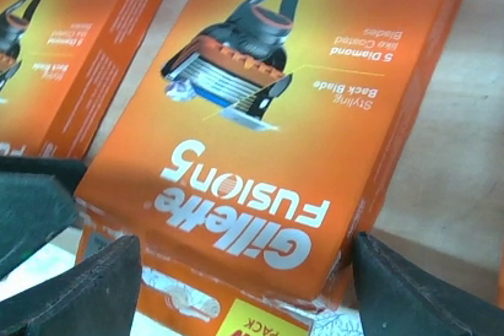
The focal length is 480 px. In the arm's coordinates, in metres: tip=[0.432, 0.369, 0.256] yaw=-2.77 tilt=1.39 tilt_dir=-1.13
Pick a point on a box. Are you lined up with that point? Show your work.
Box: at (248, 156)
Where the gripper would land if lowered vertically: (246, 247)
Offset right in the image ≈ 0.004 m
Offset up in the image ≈ 0.026 m
Image right, in the arm's axes = (cos(yaw), sin(yaw)) = (cos(-2.77), sin(-2.77)) = (-0.932, -0.363)
Image up, in the arm's axes = (-sin(yaw), cos(yaw)) = (0.363, -0.932)
Move = offset right × image right + offset up × image up = 0.004 × (-0.932, -0.363) + 0.026 × (0.363, -0.932) = (0.006, -0.026) m
Target = tip + move = (0.432, 0.369) + (0.006, -0.026) = (0.438, 0.343) m
Distance to move = √(0.006² + (-0.026)²) = 0.027 m
Lined up (within 0.02 m)? 0.027 ≥ 0.02, so no
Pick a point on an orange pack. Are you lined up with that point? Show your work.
Orange pack: at (25, 79)
Where the gripper would land if lowered vertically: (246, 247)
Offset right in the image ≈ -0.105 m
Offset up in the image ≈ 0.091 m
Image right, in the arm's axes = (cos(yaw), sin(yaw)) = (cos(-2.77), sin(-2.77)) = (-0.932, -0.363)
Image up, in the arm's axes = (-sin(yaw), cos(yaw)) = (0.363, -0.932)
Move = offset right × image right + offset up × image up = -0.105 × (-0.932, -0.363) + 0.091 × (0.363, -0.932) = (0.131, -0.047) m
Target = tip + move = (0.432, 0.369) + (0.131, -0.047) = (0.563, 0.322) m
Distance to move = √(0.131² + (-0.047)²) = 0.139 m
Lined up (within 0.02 m)? 0.139 ≥ 0.02, so no
